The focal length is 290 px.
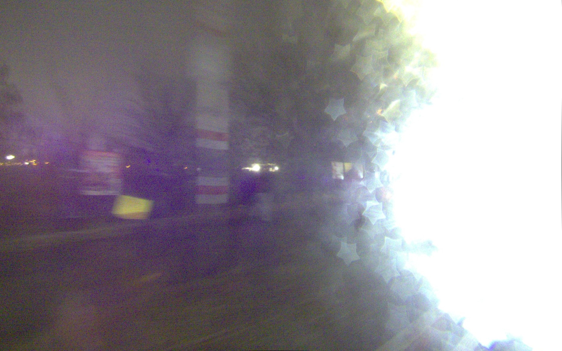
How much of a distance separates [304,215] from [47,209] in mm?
7033

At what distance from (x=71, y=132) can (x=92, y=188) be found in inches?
104

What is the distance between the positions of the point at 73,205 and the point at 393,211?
10.1 metres

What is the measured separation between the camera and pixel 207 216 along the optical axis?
8112 millimetres

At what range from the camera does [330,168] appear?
1416cm

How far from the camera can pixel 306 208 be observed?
417 inches

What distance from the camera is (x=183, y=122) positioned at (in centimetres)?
983

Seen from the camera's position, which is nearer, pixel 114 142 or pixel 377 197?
pixel 114 142

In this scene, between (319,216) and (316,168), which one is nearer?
(319,216)

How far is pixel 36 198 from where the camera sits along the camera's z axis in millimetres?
7445

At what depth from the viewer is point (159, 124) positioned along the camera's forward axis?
969 centimetres

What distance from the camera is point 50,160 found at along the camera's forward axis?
7.80 metres

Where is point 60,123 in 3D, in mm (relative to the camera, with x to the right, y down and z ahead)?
(-6990, -1503, 9369)

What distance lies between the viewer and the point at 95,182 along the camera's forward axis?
8.01m

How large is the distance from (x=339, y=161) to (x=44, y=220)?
11.8m

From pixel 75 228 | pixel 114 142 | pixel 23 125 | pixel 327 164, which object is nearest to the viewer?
pixel 75 228

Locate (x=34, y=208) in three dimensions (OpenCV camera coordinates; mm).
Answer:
(-6295, 918, 7551)

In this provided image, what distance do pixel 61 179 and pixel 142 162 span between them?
6.80ft

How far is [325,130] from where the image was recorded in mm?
14052

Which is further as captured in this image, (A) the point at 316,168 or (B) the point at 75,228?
(A) the point at 316,168

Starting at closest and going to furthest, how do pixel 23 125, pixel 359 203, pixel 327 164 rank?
pixel 359 203, pixel 327 164, pixel 23 125

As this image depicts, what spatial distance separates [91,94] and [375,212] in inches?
422

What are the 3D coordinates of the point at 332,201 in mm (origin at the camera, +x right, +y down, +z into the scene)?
(2437, 1246, 12935)
